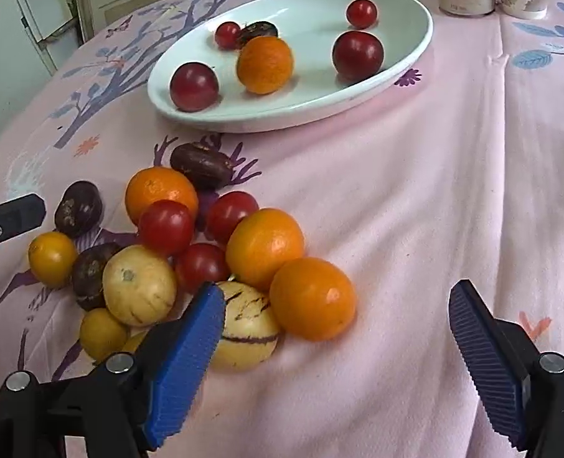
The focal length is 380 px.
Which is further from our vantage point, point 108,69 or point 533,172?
point 108,69

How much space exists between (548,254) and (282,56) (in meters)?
0.23

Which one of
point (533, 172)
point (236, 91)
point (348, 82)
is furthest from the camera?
point (236, 91)

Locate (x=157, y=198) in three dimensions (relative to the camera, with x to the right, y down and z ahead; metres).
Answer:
(-0.068, -0.015, 0.203)

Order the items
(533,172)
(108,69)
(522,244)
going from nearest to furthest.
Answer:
(522,244) → (533,172) → (108,69)

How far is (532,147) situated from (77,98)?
501mm

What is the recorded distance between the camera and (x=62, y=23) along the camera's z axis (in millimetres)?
1217

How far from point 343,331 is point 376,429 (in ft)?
0.16

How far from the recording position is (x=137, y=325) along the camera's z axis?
185mm

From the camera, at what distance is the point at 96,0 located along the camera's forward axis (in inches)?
45.82

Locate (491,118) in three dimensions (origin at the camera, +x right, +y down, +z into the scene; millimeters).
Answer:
(137, -72, 219)

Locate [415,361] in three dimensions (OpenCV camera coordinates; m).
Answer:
(0.054, 0.057, 0.148)

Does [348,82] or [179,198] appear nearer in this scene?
[179,198]

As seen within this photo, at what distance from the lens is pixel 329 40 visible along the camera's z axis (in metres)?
0.33

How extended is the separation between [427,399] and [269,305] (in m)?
0.08

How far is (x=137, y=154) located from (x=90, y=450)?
0.905ft

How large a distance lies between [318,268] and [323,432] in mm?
70

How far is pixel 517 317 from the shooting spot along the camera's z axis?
140 millimetres

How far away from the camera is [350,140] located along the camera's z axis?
0.792ft

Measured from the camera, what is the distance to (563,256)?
146mm

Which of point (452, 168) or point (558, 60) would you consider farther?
point (558, 60)

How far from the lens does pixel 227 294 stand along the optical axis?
0.523 ft

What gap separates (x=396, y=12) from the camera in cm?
30.7
